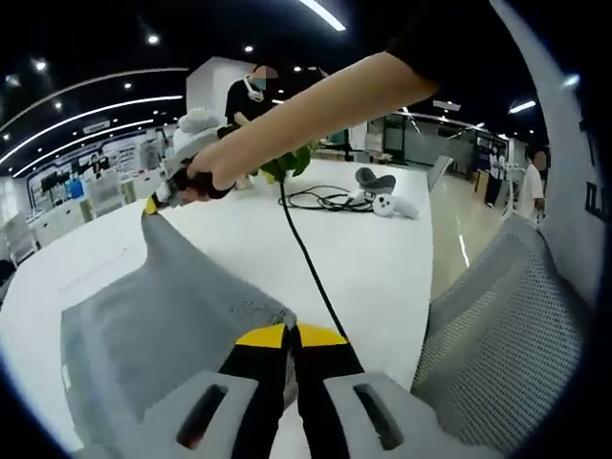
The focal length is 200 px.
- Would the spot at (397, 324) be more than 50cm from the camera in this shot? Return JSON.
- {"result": false}
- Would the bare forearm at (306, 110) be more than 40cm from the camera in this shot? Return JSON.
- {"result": false}
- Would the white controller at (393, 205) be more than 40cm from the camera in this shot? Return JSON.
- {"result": true}
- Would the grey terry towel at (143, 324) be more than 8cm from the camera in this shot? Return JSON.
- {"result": true}
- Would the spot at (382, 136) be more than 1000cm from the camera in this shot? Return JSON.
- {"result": false}
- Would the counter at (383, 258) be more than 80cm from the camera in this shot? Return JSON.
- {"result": false}
